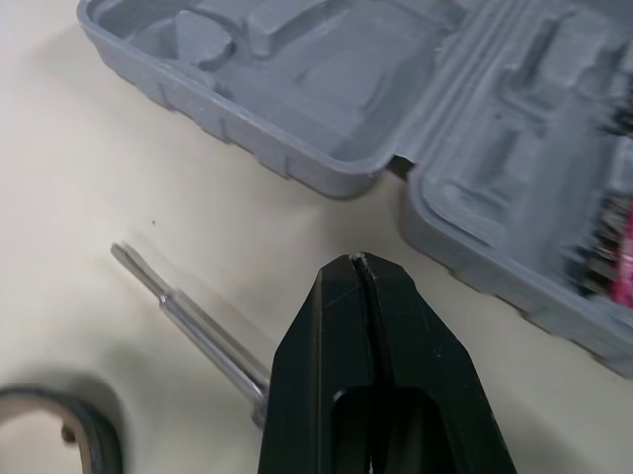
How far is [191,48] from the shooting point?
0.506 feet

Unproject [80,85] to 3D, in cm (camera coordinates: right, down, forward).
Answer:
(-8.6, -5.5, 14.4)

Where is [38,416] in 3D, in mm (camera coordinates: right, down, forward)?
(-66, 43, 94)

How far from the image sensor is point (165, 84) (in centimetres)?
13.6

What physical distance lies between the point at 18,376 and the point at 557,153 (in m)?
0.187

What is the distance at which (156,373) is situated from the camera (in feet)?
0.341

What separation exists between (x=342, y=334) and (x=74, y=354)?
0.259 feet

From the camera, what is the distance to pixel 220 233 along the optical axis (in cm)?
12.5

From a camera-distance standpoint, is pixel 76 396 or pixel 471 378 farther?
pixel 76 396

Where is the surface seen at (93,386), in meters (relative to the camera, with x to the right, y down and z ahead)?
(-0.056, 0.038, 0.100)

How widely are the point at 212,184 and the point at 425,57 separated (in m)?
0.106

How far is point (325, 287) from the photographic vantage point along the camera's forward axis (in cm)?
7.6

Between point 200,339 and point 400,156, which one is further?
point 400,156

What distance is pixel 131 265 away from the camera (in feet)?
0.383

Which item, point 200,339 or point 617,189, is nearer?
point 200,339

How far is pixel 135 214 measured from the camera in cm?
12.4

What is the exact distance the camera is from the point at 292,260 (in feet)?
0.404

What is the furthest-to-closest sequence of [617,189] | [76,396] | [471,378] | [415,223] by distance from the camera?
[617,189]
[415,223]
[76,396]
[471,378]

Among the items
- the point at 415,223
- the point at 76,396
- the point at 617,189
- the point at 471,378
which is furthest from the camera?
the point at 617,189

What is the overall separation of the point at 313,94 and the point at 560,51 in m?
0.117

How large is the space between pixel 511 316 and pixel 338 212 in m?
0.063

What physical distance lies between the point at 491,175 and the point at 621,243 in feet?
0.149

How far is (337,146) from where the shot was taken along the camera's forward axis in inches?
5.65
